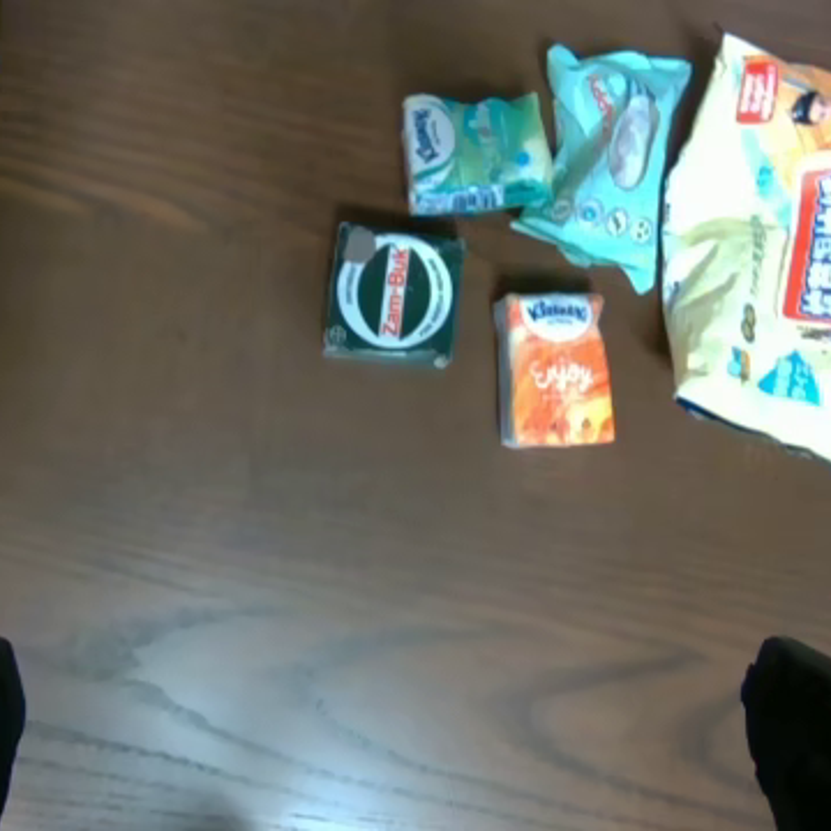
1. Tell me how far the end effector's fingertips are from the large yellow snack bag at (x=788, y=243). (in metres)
0.376 m
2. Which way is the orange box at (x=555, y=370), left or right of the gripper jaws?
Right
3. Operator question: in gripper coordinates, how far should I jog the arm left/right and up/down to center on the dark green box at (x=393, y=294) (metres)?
0.007 m to the right, 0.035 m down
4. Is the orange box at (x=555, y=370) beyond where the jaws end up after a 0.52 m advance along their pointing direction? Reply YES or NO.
NO
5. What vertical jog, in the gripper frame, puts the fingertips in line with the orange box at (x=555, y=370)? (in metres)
0.066 m down
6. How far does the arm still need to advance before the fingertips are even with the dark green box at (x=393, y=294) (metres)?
0.283 m
